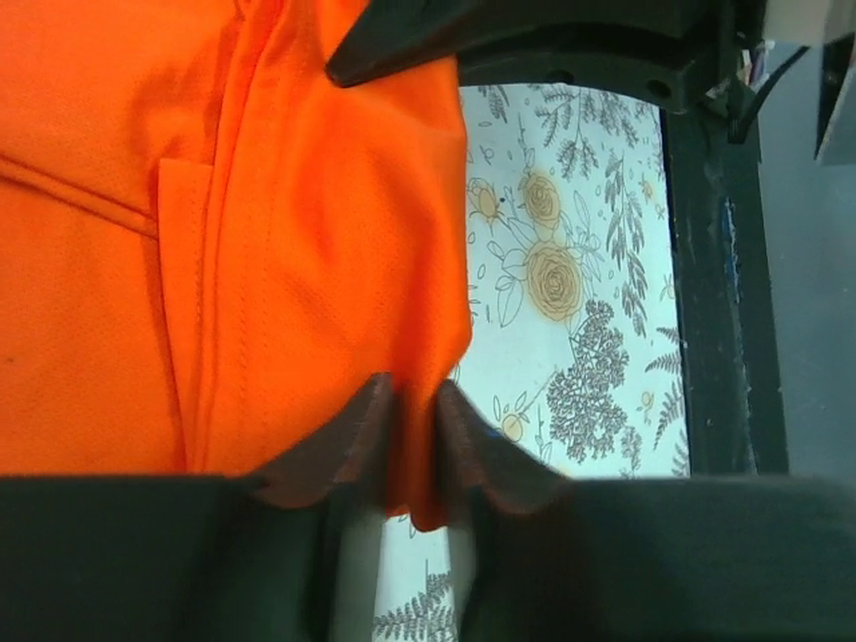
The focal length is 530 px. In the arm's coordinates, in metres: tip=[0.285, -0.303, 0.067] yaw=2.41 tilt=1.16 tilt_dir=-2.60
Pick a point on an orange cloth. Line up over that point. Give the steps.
Orange cloth: pixel (233, 228)
Where the gripper would land: (412, 389)
Gap right in the image: about -0.044 m
Gap up in the image: about 0.051 m
Image right, in the arm's axes = (cos(yaw), sin(yaw)) = (cos(2.41), sin(2.41)) = (-0.744, 0.668)
Image up, in the arm's axes = (-sin(yaw), cos(yaw)) = (-0.668, -0.744)
Move = gap right * image right + gap up * image up = -0.044 * (-0.744, 0.668) + 0.051 * (-0.668, -0.744) = (-0.001, -0.067) m
New position = tip + move = (0.285, -0.303) + (-0.001, -0.067) = (0.284, -0.370) m
Distance to move = sqrt((-0.001)^2 + (-0.067)^2) = 0.067 m
Lined up before the move (within 0.02 m)? 0.067 >= 0.02, so no
